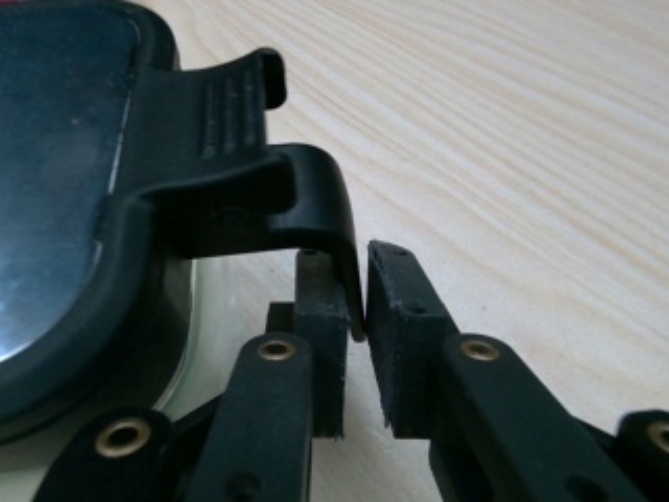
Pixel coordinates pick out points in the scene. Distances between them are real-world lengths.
The spot at column 578, row 38 and the spot at column 306, row 341 are 230 millimeters apart.
The Euclidean distance from the spot at column 304, row 241 to the spot at column 262, row 176 measures 15 millimeters.
From the look of it, the spot at column 621, row 277 is 152 millimeters from the camera.
